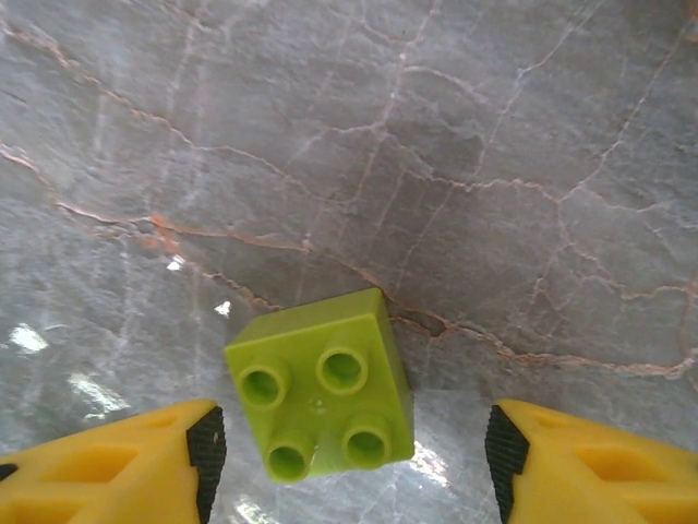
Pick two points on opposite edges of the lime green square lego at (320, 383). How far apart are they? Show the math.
Real size ≈ 3.5 cm
Opposite edges: (298, 307), (346, 470)
Size in the image = √((346 − 298)² + (470 − 307)²) = 170 px
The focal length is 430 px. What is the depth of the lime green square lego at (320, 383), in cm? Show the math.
Depth = focal length × real size ÷ size in the image = 430 × 3.5 ÷ 170 = 8.9 cm
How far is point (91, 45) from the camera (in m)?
0.094
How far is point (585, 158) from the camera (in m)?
0.087
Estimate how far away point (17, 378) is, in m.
0.115
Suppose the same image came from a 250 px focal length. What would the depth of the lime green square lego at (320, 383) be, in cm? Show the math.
Depth = focal length × real size ÷ size in the image = 250 × 3.5 ÷ 170 = 5.1 cm
